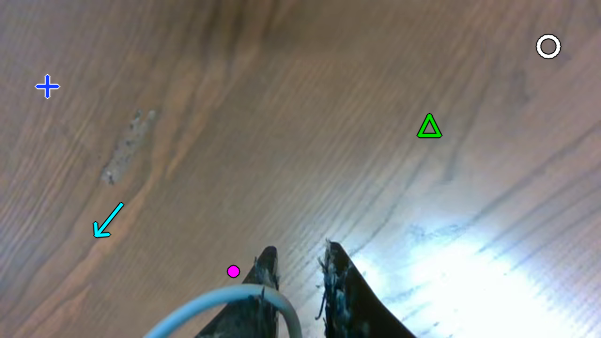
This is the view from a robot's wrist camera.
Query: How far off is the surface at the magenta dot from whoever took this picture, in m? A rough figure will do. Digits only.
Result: 0.27
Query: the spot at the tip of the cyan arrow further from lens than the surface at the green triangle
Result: yep
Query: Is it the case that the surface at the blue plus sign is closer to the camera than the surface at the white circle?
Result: nope
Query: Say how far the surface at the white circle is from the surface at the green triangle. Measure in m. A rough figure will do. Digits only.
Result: 0.10
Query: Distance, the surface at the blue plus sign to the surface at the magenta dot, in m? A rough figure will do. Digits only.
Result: 0.23
